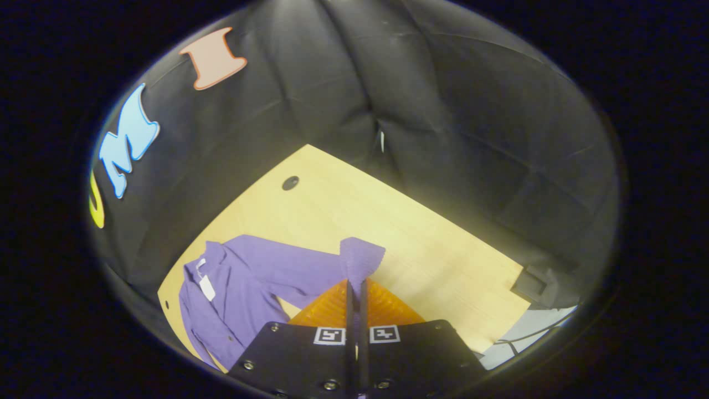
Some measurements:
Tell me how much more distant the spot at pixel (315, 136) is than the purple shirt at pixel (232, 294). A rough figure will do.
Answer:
about 28 centimeters
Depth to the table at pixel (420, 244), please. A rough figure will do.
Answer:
about 26 centimeters
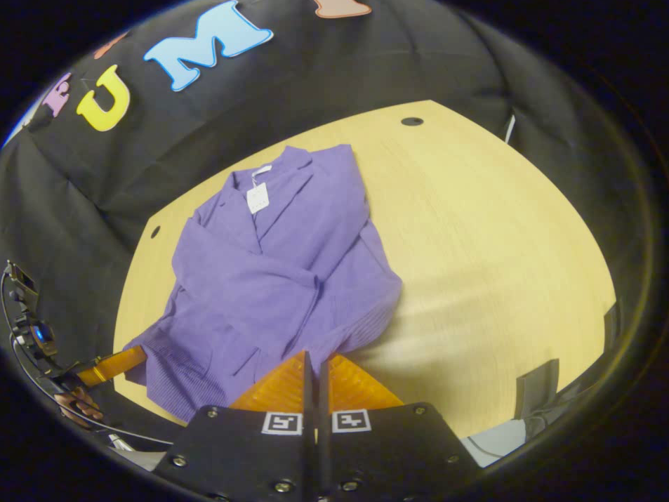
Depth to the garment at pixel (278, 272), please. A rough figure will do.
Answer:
about 26 centimeters
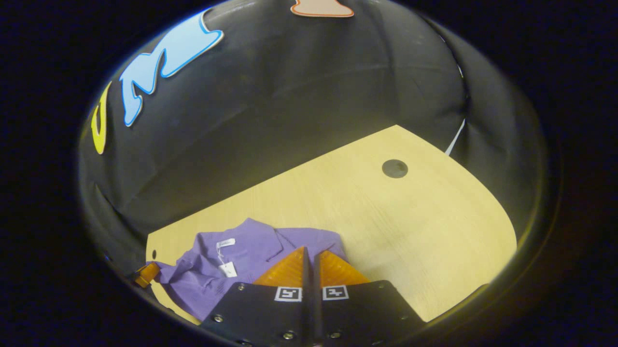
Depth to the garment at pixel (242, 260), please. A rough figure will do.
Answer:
about 23 centimeters
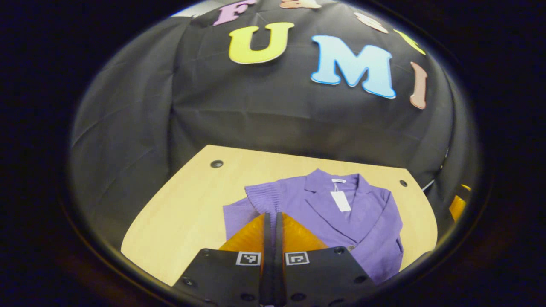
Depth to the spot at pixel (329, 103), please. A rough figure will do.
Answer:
about 50 centimeters
